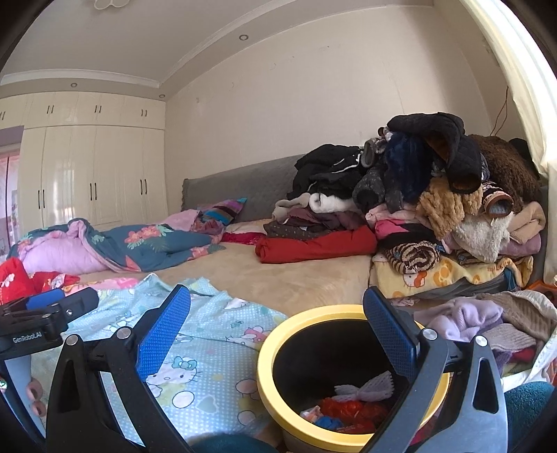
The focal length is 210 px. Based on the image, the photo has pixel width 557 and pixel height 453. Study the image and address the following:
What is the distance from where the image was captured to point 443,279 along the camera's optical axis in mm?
590

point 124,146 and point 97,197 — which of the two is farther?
point 124,146

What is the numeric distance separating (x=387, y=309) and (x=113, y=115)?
3.487 metres

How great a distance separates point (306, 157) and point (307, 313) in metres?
1.047

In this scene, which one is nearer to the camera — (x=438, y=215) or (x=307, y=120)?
(x=438, y=215)

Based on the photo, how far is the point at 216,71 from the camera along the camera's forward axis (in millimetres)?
2105

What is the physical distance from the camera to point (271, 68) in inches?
68.66

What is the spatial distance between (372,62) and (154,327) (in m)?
2.047

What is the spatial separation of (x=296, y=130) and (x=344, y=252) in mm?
1338

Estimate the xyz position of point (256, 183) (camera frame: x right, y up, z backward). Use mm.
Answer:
(-180, 388, -1804)

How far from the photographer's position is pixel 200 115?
2361mm

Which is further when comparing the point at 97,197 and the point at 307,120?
the point at 97,197

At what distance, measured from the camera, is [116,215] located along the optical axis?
228.3cm

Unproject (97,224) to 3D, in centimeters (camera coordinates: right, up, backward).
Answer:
(-232.8, 5.5, -205.4)

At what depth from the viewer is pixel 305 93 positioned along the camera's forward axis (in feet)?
5.355

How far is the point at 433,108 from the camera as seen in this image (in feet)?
3.635

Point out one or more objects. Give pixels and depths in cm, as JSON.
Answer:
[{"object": "bed", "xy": [296, 278], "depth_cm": 66.6}]

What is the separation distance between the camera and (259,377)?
204mm
